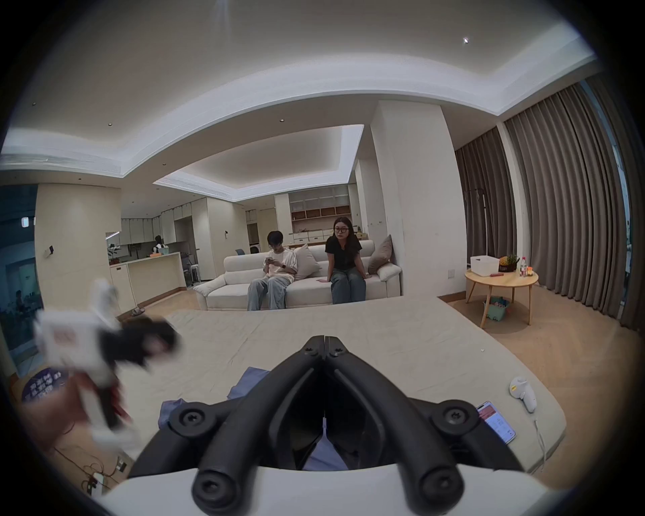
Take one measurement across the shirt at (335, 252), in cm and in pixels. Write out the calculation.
Real span ≈ 34.5 cm
Opposite edges: (325, 250), (355, 256)
Span in pixels = √((355 - 325)² + (256 - 250)²) = 31 px
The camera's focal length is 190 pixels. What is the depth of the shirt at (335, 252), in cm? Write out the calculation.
Distance = focal length · real span / span in pixels = 190 · 34.5 / 31 = 211.5 cm
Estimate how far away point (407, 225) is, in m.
1.78
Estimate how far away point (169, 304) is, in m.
2.92
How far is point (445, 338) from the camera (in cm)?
62.1
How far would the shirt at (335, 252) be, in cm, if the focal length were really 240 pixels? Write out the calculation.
Distance = focal length · real span / span in pixels = 240 · 34.5 / 31 = 267.1 cm
